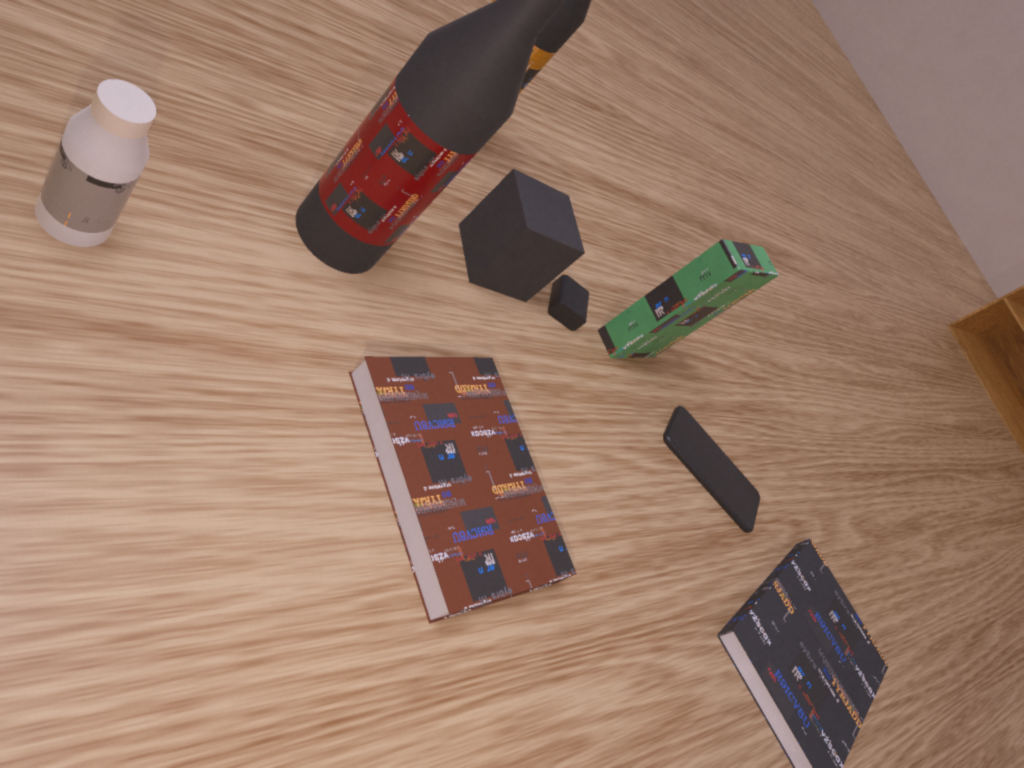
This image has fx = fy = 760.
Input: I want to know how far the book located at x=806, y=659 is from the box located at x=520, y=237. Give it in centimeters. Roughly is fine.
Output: 50 centimeters
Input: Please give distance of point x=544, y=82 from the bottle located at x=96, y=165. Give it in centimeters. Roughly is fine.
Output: 74 centimeters
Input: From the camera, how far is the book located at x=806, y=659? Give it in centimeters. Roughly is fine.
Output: 75 centimeters
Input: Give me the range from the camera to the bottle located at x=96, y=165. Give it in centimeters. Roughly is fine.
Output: 42 centimeters
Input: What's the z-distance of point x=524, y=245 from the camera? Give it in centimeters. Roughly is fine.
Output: 68 centimeters
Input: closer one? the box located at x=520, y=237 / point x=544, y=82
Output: the box located at x=520, y=237
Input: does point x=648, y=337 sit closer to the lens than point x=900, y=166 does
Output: yes
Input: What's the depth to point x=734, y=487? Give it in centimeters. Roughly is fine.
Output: 84 centimeters
